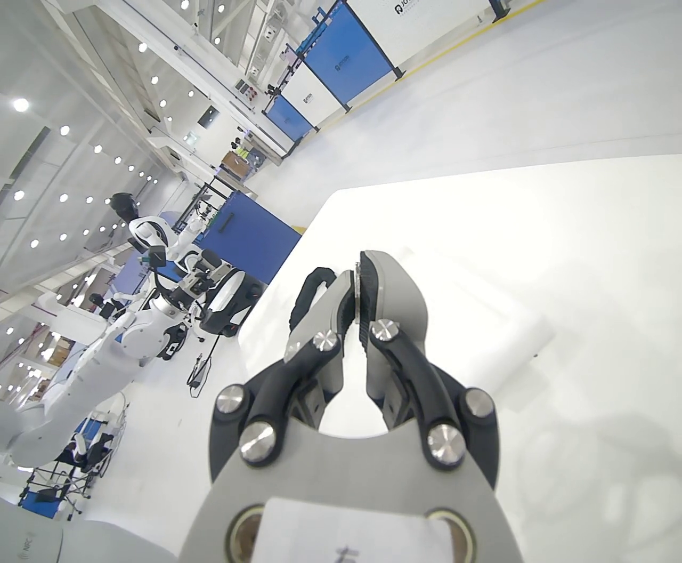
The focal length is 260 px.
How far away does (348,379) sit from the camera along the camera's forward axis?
1.258ft

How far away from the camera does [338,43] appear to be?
291.3 centimetres

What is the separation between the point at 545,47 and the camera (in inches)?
54.46

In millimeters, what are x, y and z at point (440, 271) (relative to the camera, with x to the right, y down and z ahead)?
(153, 6, 355)

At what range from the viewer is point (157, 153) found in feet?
15.99

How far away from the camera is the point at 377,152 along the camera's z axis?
7.565ft

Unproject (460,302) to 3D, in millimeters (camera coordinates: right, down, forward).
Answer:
(158, 44, 308)

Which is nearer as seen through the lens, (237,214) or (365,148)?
(237,214)

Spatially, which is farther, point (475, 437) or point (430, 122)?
point (430, 122)

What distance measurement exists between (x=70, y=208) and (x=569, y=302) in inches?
252.93

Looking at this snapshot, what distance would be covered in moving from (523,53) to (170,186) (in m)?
5.98

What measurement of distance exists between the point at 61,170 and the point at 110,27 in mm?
2257

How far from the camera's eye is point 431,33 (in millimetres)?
2433

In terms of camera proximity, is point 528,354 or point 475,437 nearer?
point 475,437

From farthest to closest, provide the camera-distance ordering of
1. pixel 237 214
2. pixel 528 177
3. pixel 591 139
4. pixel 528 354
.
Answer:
pixel 237 214 → pixel 591 139 → pixel 528 177 → pixel 528 354

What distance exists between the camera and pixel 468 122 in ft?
5.12

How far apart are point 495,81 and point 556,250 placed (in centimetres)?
196.5

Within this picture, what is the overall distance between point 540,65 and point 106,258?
21.151 feet

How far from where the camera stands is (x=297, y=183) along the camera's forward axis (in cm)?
367.8

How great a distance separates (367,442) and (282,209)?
359.2cm

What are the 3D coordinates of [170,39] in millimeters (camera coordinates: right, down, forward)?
(-1842, -2611, 2755)

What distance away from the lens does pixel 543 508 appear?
16.7 cm

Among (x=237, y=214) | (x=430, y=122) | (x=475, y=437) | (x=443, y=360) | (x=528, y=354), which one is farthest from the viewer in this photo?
(x=430, y=122)
